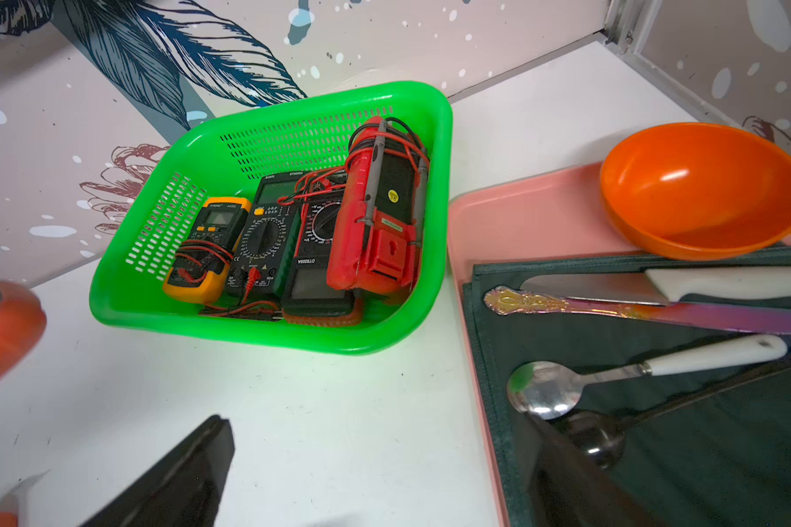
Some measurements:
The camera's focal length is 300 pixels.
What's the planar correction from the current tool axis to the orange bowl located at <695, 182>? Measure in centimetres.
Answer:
26.0 centimetres to the right and 3.5 centimetres up
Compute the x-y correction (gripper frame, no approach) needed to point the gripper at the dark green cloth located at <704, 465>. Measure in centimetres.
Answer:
20.9 centimetres to the right and 10.3 centimetres down
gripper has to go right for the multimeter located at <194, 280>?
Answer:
no
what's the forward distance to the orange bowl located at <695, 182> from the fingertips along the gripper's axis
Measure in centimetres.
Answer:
17.9 centimetres
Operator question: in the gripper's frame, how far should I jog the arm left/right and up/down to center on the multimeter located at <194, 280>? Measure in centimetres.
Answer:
20.7 centimetres to the left and 8.5 centimetres down
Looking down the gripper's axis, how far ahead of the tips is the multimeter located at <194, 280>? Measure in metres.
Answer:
0.233 metres
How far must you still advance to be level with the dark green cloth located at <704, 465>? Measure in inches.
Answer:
2.0 inches
